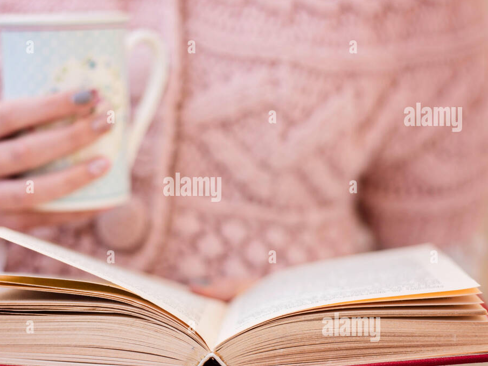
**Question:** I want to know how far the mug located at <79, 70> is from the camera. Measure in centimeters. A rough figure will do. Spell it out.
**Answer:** forty-nine centimetres

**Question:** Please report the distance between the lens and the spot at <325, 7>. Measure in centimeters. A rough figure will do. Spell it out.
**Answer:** sixty-one centimetres

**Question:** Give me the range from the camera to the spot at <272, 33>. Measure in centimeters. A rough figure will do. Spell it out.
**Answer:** sixty-one centimetres

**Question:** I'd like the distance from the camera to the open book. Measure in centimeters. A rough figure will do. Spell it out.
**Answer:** forty-six centimetres

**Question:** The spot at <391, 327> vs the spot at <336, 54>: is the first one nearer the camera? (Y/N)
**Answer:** Y

